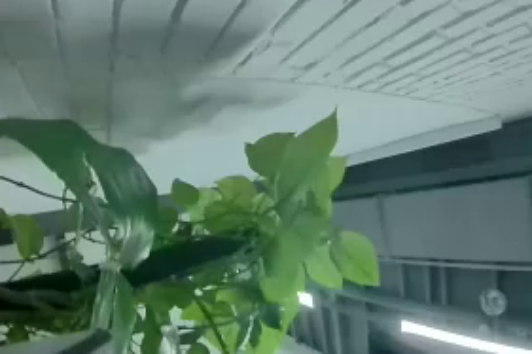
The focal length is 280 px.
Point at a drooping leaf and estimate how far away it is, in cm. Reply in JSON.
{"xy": [354, 258], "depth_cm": 71.9}
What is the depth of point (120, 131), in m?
0.65
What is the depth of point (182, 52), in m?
0.38
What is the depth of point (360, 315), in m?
3.01
